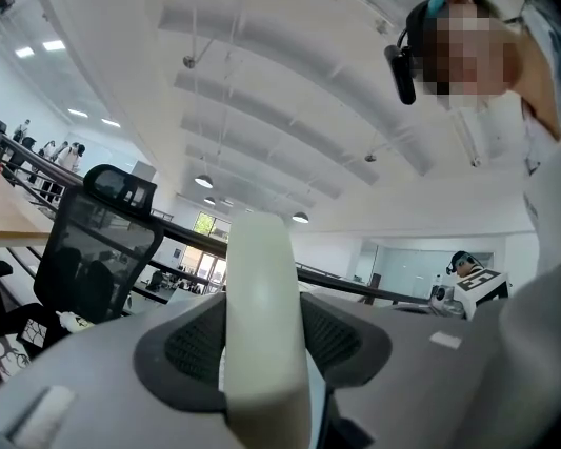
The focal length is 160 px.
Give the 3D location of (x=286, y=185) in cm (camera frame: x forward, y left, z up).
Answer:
(514.9, -21.9, 127.8)

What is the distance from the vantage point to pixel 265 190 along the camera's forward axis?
18.818 feet

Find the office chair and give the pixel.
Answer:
[99, 253]

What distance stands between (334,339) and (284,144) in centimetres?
414.0

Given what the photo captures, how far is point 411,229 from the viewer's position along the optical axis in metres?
2.923

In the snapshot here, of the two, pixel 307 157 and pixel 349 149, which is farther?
pixel 307 157

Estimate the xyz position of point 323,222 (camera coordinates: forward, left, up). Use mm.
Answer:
(5333, -1452, 64)

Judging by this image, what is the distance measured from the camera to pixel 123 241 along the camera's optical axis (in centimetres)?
44.7

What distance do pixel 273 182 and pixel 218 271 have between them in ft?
15.521

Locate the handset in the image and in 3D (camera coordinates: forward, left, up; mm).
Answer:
(260, 337), at (80, 10, -64)

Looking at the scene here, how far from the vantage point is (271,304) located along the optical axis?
89mm

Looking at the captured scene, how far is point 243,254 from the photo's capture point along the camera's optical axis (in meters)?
0.102

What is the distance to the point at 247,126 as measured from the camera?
11.080 feet

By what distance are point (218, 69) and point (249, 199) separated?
4.590m

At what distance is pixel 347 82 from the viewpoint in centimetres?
177.2

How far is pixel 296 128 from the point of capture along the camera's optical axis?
3146 mm

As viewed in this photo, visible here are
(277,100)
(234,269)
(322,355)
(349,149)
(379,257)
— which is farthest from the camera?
(379,257)

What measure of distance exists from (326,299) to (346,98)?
114.33 inches

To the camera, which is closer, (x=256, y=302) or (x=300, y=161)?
(x=256, y=302)
